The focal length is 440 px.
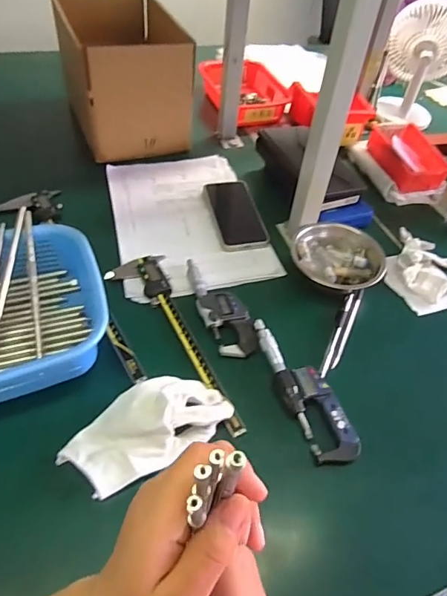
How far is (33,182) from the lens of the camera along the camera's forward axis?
2.782 ft

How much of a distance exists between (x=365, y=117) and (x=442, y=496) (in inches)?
26.39

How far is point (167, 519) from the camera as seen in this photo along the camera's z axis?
8.37 inches

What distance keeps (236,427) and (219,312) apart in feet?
0.466

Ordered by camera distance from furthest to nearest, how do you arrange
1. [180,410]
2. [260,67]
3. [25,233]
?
[260,67] → [25,233] → [180,410]

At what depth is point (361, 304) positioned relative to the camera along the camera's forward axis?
58.2 cm

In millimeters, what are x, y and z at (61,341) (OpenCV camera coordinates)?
(-183, 48, 510)

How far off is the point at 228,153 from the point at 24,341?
49.5 centimetres

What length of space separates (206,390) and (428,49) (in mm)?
817

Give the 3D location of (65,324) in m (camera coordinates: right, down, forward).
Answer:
(-0.185, 0.031, 0.529)

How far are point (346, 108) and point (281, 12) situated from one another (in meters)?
1.242

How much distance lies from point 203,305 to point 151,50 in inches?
15.91

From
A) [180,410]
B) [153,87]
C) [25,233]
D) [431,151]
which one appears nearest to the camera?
[180,410]

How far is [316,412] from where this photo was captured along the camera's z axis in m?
0.476

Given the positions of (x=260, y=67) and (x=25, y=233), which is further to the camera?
(x=260, y=67)

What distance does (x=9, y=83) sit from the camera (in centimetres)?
105.5

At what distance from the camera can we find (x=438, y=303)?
59.7cm

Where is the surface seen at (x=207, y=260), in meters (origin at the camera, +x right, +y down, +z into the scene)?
(-0.022, -0.053, 0.621)

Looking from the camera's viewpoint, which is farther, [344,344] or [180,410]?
[344,344]

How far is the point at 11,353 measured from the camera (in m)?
0.495

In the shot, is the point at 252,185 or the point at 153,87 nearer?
the point at 153,87

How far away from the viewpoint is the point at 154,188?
722 millimetres

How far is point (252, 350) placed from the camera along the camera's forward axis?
52.8 cm
